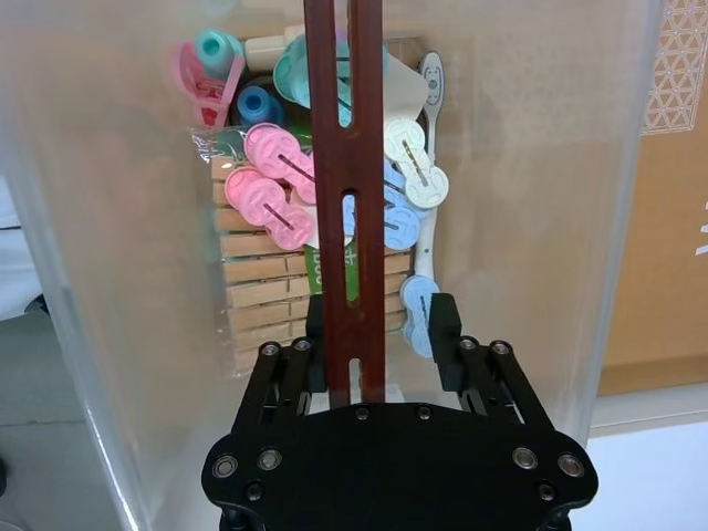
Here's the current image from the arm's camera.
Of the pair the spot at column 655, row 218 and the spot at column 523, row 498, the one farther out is the spot at column 655, row 218.
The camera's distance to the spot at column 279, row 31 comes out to 254 mm.
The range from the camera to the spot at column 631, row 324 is 360 mm.
